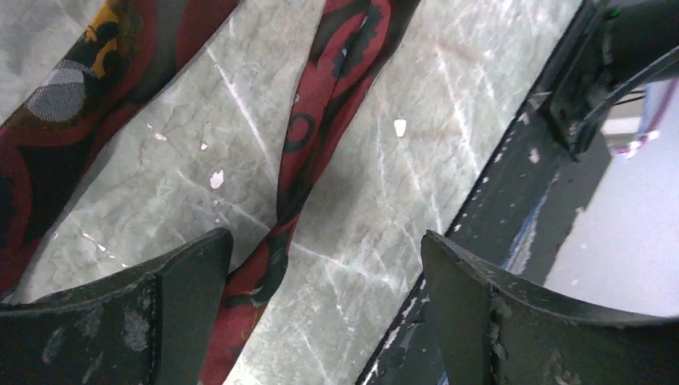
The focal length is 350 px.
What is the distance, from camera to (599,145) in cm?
30.5

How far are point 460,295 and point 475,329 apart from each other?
0.49 inches

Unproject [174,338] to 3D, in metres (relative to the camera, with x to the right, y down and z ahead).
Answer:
(-0.047, 0.041, 0.098)

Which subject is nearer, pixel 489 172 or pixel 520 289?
pixel 520 289

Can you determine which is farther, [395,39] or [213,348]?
[395,39]

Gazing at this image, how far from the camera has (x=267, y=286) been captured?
168 mm

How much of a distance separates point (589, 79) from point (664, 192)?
0.700 ft

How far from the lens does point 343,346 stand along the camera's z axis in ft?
0.642

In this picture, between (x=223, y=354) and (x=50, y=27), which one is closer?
(x=50, y=27)

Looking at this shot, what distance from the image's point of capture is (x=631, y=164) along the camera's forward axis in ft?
1.112

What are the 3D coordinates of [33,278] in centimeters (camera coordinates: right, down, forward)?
(-11.2, 3.1, 12.6)

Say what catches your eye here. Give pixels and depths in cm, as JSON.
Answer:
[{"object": "black rail", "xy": [512, 208], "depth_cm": 25.6}]

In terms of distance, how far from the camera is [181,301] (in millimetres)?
102

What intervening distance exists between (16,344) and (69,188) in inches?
3.78

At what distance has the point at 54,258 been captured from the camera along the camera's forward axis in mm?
128

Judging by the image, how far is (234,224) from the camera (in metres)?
0.160

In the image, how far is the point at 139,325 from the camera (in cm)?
8.1

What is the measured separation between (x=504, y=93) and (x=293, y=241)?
18.3 cm
